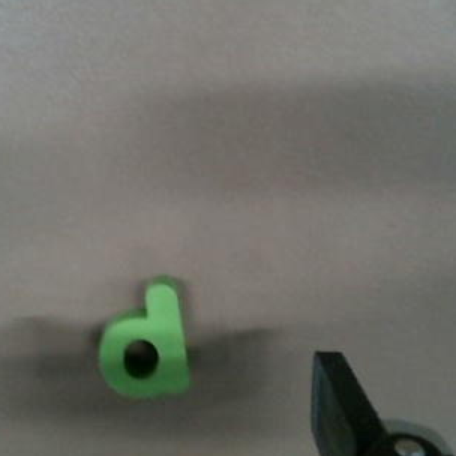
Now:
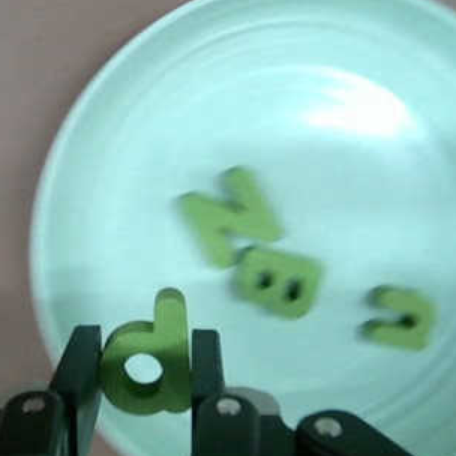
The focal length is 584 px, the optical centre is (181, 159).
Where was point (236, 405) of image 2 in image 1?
on the gripper
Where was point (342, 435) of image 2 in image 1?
on the gripper
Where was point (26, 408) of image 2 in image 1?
on the gripper
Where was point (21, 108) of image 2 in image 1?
out of view
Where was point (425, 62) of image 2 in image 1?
out of view
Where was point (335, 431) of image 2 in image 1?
on the gripper
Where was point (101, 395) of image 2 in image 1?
on the gripper
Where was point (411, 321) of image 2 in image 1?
out of view
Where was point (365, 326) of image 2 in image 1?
out of view
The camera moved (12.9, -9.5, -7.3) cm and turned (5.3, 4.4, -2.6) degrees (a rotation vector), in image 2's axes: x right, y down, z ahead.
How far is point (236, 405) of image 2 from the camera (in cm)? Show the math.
In image 1: it moves with the camera, so can't triangulate
Depth ≈ 11.8 cm
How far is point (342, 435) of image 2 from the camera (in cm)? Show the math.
In image 1: it moves with the camera, so can't triangulate
Depth ≈ 10.7 cm
